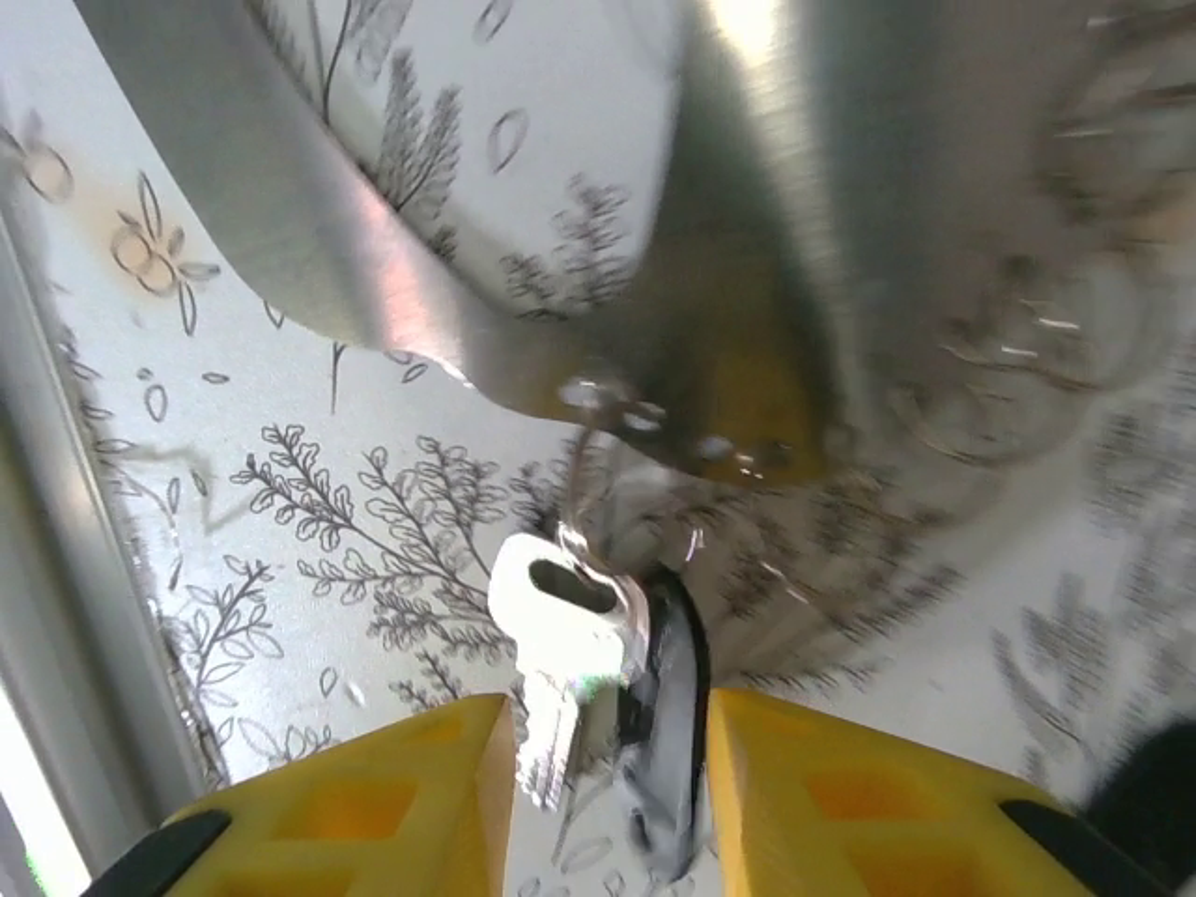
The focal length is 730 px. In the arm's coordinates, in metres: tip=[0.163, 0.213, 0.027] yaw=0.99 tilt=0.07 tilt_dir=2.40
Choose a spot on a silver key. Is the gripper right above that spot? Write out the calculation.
Silver key: pixel (574, 621)
Going straight down, the gripper lands at: (610, 662)
Error right in the picture ~ -0.005 m
Error up in the picture ~ 0.006 m
Picture right, in the arm's axes = (cos(yaw), sin(yaw)) = (cos(0.99), sin(0.99)) = (0.549, 0.836)
Picture up, in the arm's axes = (-sin(yaw), cos(yaw)) = (-0.836, 0.549)
Move = error right * picture right + error up * picture up = -0.005 * (0.549, 0.836) + 0.006 * (-0.836, 0.549) = (-0.008, -0.001) m
Goal = tip + move = (0.163, 0.213) + (-0.008, -0.001) = (0.155, 0.212) m
Distance to move = sqrt((-0.008)**2 + (-0.001)**2) = 0.008 m
Lined up (within 0.02 m)? 0.008 < 0.02, so yes
